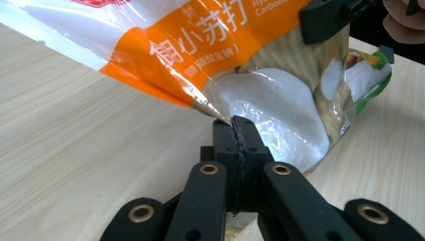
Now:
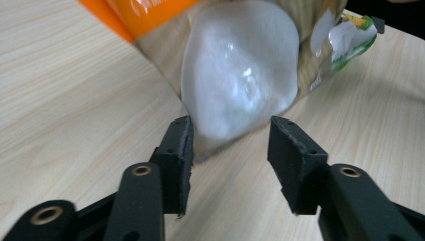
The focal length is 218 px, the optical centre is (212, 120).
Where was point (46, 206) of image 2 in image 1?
on the gripper
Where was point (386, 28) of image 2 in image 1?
[396, 58]
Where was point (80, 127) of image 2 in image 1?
[91, 181]
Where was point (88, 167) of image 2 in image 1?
[101, 229]
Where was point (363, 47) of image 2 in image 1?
[379, 85]
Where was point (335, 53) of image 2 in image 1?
[354, 95]
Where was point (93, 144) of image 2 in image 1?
[106, 201]
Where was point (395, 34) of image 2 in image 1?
[405, 63]
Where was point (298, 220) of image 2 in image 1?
out of view
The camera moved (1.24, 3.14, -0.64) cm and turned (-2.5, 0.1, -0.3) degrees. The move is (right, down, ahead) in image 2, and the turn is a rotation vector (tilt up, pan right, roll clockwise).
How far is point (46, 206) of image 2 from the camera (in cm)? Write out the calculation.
Match in image 1: it moves with the camera, so can't triangulate
Depth by eye ≈ 5.6 cm
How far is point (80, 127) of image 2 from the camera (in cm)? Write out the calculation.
Match in image 1: (91, 181)
Lens distortion: small
With the camera's turn undone = (91, 181) rotated by (2.5, -0.1, 0.3) degrees = (92, 170)
Disparity in y = 170 − 127 = 43 px
Pixels from centre = 170 − 120 = 50 px
Depth = (focal length × move down − pixels from centre × move ahead) / disparity = (218 × 3.14 − 50 × (-0.64)) / 43 = (684.52 − (-32)) / 43 = 716.52 / 43 = 16.7 cm
